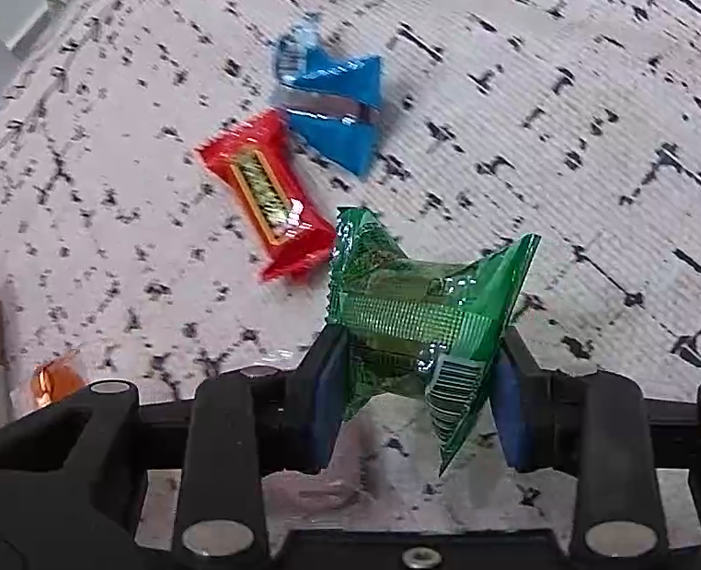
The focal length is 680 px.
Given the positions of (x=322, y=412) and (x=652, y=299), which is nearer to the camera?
(x=322, y=412)

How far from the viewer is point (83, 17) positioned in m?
0.354

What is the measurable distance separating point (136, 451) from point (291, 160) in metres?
0.179

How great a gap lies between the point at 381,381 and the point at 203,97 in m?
0.200

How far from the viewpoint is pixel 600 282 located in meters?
0.190

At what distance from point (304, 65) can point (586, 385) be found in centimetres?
17.5

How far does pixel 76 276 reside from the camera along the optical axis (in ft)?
0.974

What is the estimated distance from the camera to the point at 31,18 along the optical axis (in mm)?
1195

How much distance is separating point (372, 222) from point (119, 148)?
0.197 meters

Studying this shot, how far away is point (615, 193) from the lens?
19.2 cm

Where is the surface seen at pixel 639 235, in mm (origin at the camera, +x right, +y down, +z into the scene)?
(83, -13, 186)

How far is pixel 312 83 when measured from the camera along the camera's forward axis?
228 millimetres

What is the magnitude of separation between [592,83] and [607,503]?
167mm

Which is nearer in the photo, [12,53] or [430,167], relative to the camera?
[430,167]

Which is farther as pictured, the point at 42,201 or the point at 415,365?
the point at 42,201

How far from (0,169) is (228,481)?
0.339 m

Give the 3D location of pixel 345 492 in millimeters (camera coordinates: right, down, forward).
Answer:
(-2, 62, 199)

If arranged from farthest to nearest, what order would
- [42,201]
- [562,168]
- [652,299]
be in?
[42,201] > [562,168] > [652,299]

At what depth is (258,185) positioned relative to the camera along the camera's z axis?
239mm

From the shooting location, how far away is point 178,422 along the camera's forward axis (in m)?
0.096

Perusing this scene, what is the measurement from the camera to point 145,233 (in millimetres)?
282

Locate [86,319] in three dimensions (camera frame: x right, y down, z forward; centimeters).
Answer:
(-11.6, 1.8, 28.6)

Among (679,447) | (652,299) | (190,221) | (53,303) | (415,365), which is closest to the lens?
(679,447)
